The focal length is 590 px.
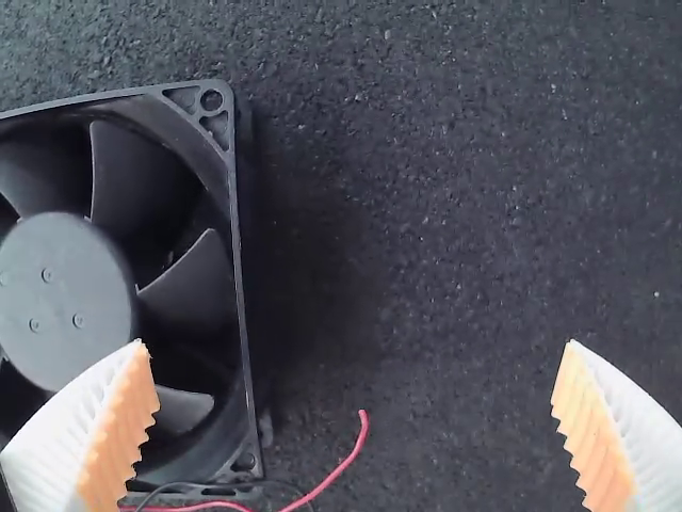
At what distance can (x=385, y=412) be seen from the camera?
15.6 centimetres

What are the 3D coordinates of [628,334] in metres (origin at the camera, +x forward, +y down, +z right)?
(0.156, 0.020, 0.083)

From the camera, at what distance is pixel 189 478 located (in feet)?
0.409

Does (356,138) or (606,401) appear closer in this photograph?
(606,401)

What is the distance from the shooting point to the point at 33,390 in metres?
0.130

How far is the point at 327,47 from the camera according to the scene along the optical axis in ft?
0.472

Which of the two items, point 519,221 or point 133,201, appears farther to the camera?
point 519,221

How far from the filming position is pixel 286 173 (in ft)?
0.484

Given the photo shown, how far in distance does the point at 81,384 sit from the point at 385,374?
80 millimetres

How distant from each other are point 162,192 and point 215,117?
0.075ft

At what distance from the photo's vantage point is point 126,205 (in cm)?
12.3

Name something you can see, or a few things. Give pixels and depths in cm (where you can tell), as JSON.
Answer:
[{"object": "fan", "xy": [108, 277], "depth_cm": 11.9}, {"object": "red wire", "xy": [336, 469]}]

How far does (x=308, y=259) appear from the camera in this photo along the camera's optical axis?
0.493ft

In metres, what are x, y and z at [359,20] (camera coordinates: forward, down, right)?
(0.143, -0.066, 0.003)

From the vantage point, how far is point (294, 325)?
5.99 inches

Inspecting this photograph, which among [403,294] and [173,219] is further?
[403,294]

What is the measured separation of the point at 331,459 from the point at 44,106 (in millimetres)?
120

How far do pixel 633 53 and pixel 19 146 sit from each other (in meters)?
0.172
